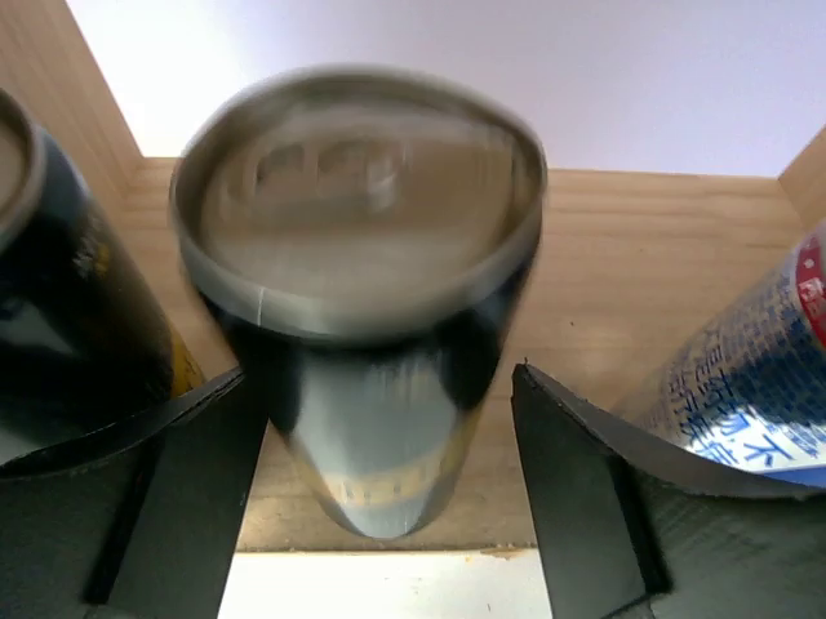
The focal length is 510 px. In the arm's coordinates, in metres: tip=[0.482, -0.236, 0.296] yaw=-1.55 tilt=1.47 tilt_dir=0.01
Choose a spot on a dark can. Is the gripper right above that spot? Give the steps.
Dark can: pixel (356, 209)
Where the gripper would land: (391, 372)
Gap right in the picture ≈ -0.009 m
Gap up in the picture ≈ -0.016 m (measured parallel to the ground, though from here the point appears above the landing spot)
Picture right, in the arm's axes = (cos(yaw), sin(yaw)) = (cos(-1.55), sin(-1.55)) = (0.021, -1.000)
Picture up, in the arm's axes = (-sin(yaw), cos(yaw)) = (1.000, 0.021)
Move = gap right * picture right + gap up * picture up = -0.009 * (0.021, -1.000) + (-0.016) * (1.000, 0.021) = (-0.016, 0.009) m
New position = tip + move = (0.482, -0.236) + (-0.016, 0.009) = (0.466, -0.227) m
Length of the move = sqrt((-0.016)^2 + 0.009^2) = 0.018 m
Lined up (within 0.02 m)? 0.018 < 0.02, so yes
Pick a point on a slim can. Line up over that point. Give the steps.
Slim can: pixel (738, 399)
Where the gripper would land: (391, 372)
Gap right in the picture ≈ 0.077 m
Gap up in the picture ≈ -0.022 m
Picture right, in the arm's axes = (cos(yaw), sin(yaw)) = (cos(-1.55), sin(-1.55)) = (0.021, -1.000)
Picture up, in the arm's axes = (-sin(yaw), cos(yaw)) = (1.000, 0.021)
Move = gap right * picture right + gap up * picture up = 0.077 * (0.021, -1.000) + (-0.022) * (1.000, 0.021) = (-0.020, -0.077) m
New position = tip + move = (0.482, -0.236) + (-0.020, -0.077) = (0.462, -0.313) m
Length of the move = sqrt((-0.020)^2 + (-0.077)^2) = 0.080 m
Lined up before the move (within 0.02 m)? 0.080 >= 0.02, so no
